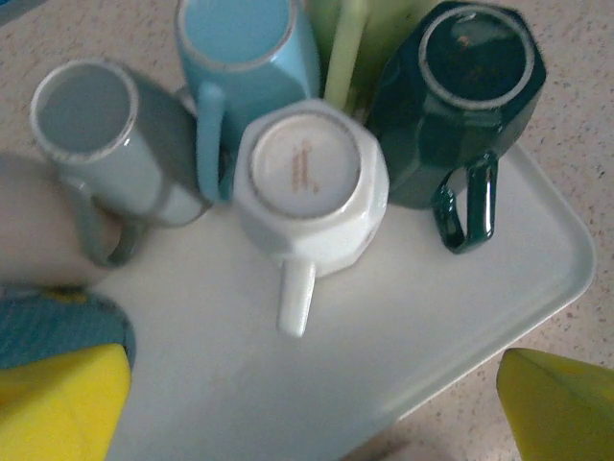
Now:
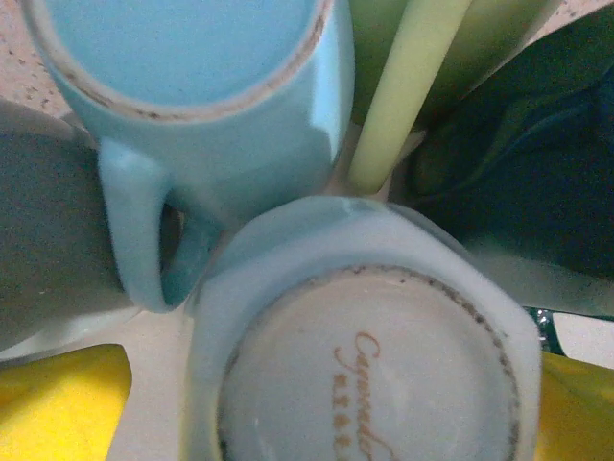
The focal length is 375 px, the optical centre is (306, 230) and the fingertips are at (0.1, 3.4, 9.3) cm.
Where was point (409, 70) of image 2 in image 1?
[341, 52]
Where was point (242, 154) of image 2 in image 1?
[259, 88]
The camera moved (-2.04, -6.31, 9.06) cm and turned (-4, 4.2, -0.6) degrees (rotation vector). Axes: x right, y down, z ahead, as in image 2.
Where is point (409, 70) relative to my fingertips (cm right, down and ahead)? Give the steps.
Match in image 1: (341, 52)
Lens distortion: small
Corrected for the turn = (341, 52) rotated by (4, -4.2, 0.6) degrees = (316, 20)
Shift in x = 316 - 409 = -93 px
Pixels from centre = 316 - 306 = 10 px
Depth = (focal length * move right - pixels from centre * move ahead) / shift = (375 * (-2.04) - 10 * 9.06) / (-93) = (-765 - 90.6) / (-93) = -855.6 / (-93) = 9.2 cm
Right of the camera = (x - centre x) * depth / focal length = (409 - 306) * 9.2 / 375 = 2.5 cm
Down from the camera = (y - centre y) * depth / focal length = (70 - 230) * 9.2 / 375 = -3.9 cm
Offset = (right, down, depth) - fingertips = (2.5, -3.9, 9.2) - (0.1, 3.4, 9.3) = (2.4, -7.3, -0.1) cm
Would the fingertips close on that exact spot? no
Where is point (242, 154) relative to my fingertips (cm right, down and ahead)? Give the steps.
Match in image 1: (259, 88)
Lens distortion: small
Corrected for the turn = (259, 88) rotated by (4, -4.2, 0.6) degrees = (231, 55)
Shift in y = 55 - 154 = -99 px
Pixels from centre = 55 - 230 = -175 px
Depth = (focal length * move down - pixels from centre * move ahead) / shift = (375 * (-6.31) - (-175) * 9.06) / (-99) = (-2366.25 - (-1585.5)) / (-99) = -780.75 / (-99) = 7.9 cm
Right of the camera = (x - centre x) * depth / focal length = (242 - 306) * 7.9 / 375 = -1.3 cm
Down from the camera = (y - centre y) * depth / focal length = (154 - 230) * 7.9 / 375 = -1.6 cm
Offset = (right, down, depth) - fingertips = (-1.3, -1.6, 7.9) - (0.1, 3.4, 9.3) = (-1.4, -5.0, -1.4) cm
Would the fingertips close on that exact spot? no
